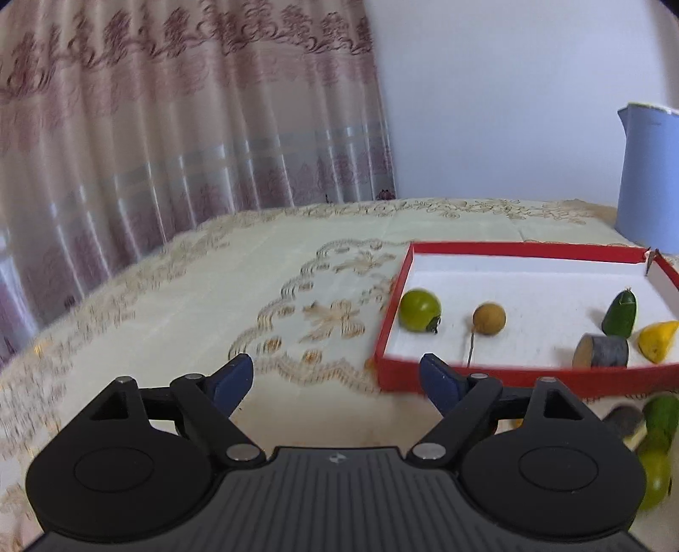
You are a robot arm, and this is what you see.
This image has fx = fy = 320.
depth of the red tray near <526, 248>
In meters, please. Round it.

It's roughly 0.30 meters from the lens.

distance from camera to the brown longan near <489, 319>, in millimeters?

It's 227 millimeters away.

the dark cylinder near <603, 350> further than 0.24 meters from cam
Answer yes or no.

No.

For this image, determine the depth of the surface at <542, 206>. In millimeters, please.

Around 519 millimeters.

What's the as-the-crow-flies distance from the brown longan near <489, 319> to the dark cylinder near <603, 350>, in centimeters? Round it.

Somewhere around 10 centimeters.

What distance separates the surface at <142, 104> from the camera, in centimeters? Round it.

Estimated at 63 centimeters.

